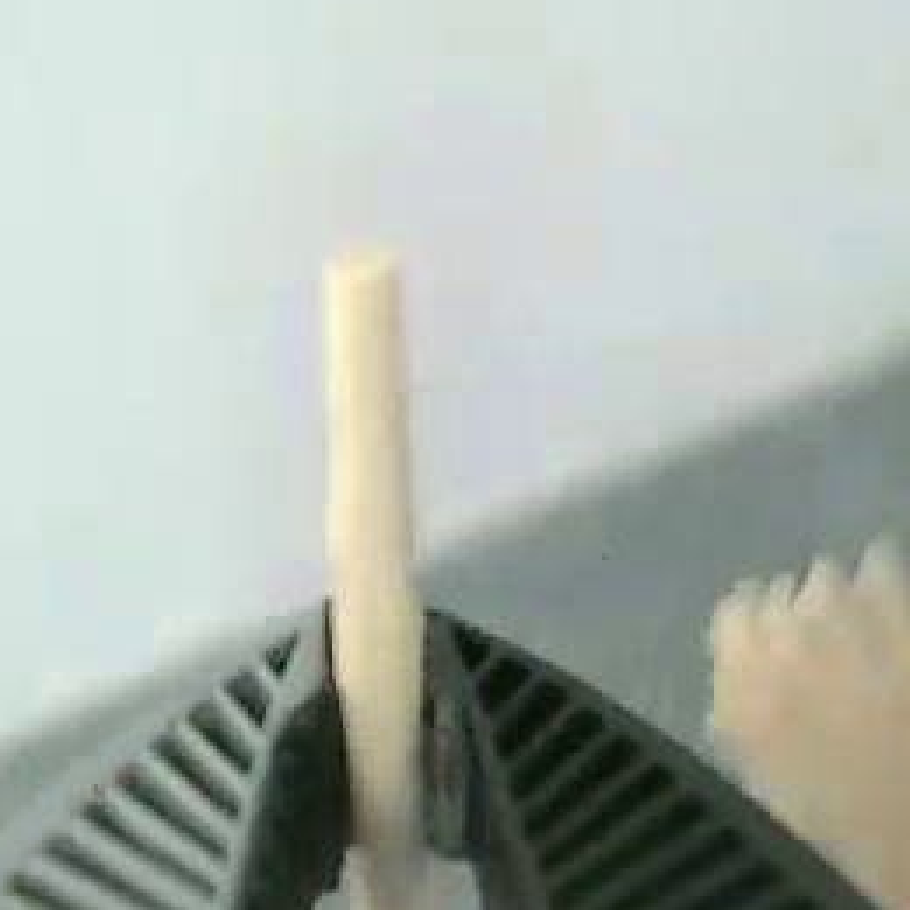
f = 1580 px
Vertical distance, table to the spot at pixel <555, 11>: 6.8 in
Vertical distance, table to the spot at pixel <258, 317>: 4.4 in
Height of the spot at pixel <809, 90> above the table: 4.5 in
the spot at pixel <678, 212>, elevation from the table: 3.5 in
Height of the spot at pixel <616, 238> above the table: 3.4 in
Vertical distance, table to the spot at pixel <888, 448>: 0.0 in
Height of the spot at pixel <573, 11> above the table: 6.7 in
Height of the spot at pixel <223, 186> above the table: 6.2 in
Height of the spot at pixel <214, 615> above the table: 0.0 in
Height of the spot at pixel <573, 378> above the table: 1.5 in
